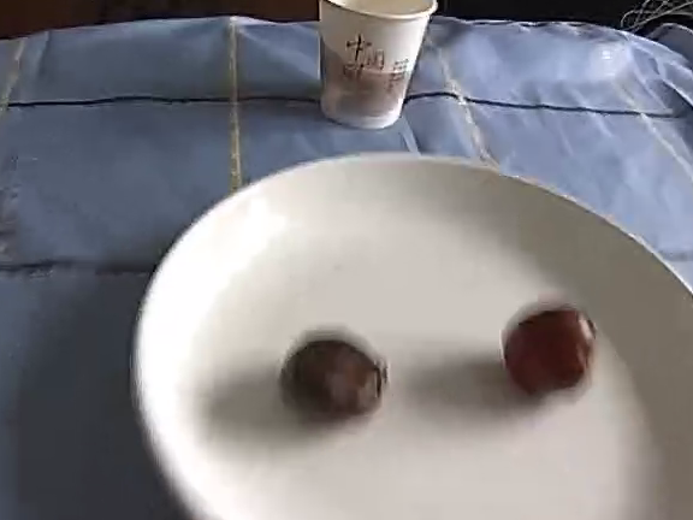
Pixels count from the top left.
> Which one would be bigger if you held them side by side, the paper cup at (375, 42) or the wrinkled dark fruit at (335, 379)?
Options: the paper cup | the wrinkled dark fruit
the paper cup
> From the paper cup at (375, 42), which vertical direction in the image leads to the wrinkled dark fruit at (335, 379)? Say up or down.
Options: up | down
down
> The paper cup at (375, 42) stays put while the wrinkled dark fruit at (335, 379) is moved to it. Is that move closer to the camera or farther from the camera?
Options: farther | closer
farther
